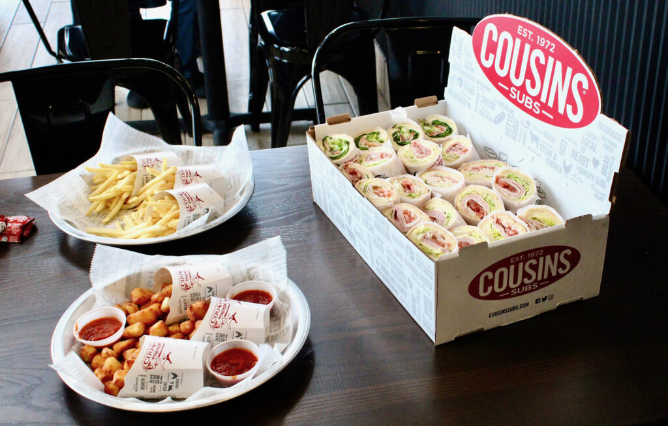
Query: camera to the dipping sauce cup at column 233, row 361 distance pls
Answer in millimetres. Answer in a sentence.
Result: The distance from the camera to the dipping sauce cup at column 233, row 361 is 1155 millimetres.
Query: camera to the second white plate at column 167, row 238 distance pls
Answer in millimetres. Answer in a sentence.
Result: The distance from the camera to the second white plate at column 167, row 238 is 1394 millimetres.
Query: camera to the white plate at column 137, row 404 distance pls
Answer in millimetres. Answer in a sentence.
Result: The distance from the camera to the white plate at column 137, row 404 is 1099 millimetres.
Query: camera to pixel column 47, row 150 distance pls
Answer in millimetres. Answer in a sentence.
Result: The distance from the camera to pixel column 47, row 150 is 1787 millimetres.
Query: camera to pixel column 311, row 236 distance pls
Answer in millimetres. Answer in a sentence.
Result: The distance from the camera to pixel column 311, row 236 is 1423 millimetres.
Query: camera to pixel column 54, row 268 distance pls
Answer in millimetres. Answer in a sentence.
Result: The distance from the camera to pixel column 54, row 268 is 1375 millimetres.
